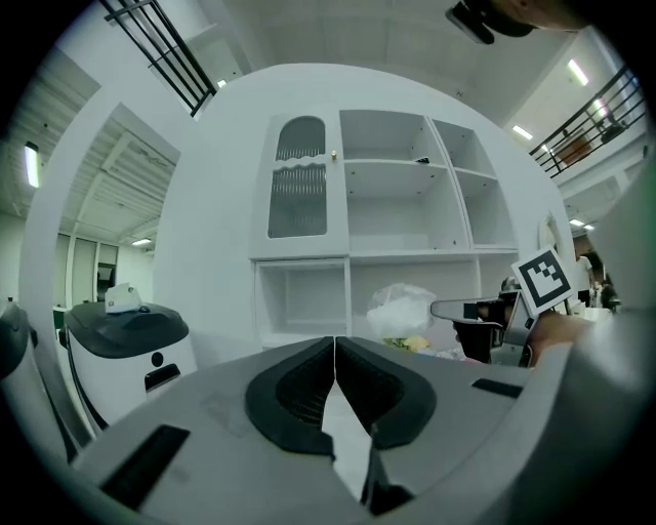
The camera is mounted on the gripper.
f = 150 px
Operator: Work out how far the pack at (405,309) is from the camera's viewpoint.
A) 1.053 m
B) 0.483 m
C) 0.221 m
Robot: C)
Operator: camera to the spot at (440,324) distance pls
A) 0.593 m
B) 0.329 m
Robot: A)
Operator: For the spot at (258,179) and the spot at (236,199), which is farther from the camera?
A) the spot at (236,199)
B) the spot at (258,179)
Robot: A)
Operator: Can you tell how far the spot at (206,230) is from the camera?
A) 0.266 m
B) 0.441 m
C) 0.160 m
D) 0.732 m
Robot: D)
